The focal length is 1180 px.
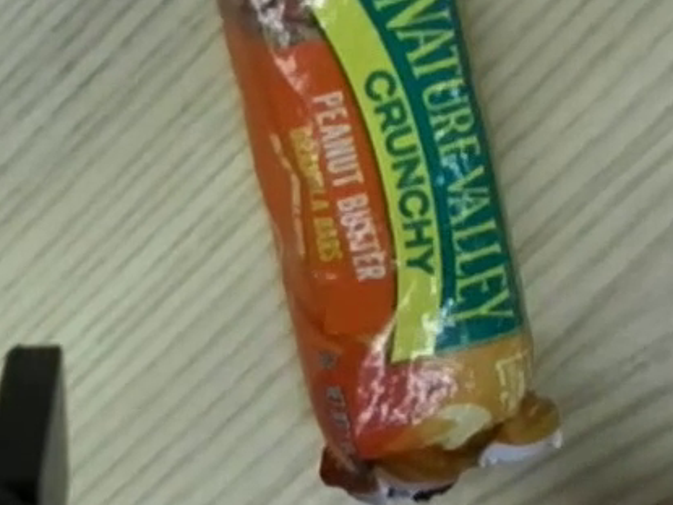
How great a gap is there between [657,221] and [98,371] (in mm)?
115

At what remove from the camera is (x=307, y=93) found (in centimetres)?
20.4

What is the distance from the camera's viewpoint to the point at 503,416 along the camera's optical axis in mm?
225

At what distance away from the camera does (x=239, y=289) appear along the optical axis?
0.238m

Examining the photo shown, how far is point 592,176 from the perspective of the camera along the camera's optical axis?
24.0 centimetres

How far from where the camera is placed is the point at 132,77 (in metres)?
0.227

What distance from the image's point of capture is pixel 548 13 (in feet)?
0.763

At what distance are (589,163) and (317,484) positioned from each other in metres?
0.084

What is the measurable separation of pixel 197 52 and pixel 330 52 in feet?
0.117

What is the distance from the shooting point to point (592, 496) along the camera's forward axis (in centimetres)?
25.4

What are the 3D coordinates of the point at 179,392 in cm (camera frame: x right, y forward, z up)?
(-3.3, 24.1, -2.9)

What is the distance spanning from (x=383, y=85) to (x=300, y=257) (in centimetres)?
3.4

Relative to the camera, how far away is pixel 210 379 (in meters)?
0.241

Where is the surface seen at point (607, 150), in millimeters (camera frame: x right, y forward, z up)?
(51, 239, 20)

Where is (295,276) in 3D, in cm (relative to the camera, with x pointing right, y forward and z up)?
(-0.8, 22.0, -0.4)

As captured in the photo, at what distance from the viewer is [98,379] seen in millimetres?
239

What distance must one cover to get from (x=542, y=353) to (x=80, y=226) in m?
0.096

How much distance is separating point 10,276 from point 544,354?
0.109m
